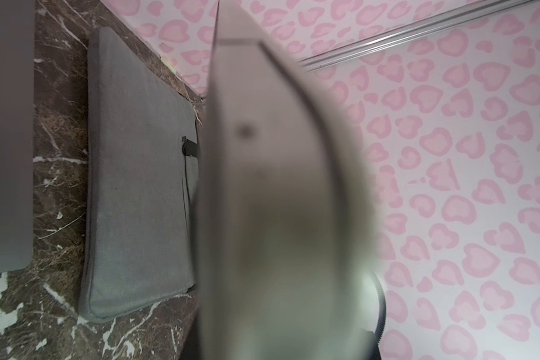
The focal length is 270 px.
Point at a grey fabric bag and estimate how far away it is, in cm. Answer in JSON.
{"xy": [143, 177], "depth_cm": 42.9}
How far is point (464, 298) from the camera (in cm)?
63.5
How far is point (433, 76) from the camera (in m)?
0.741
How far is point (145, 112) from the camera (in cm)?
46.5
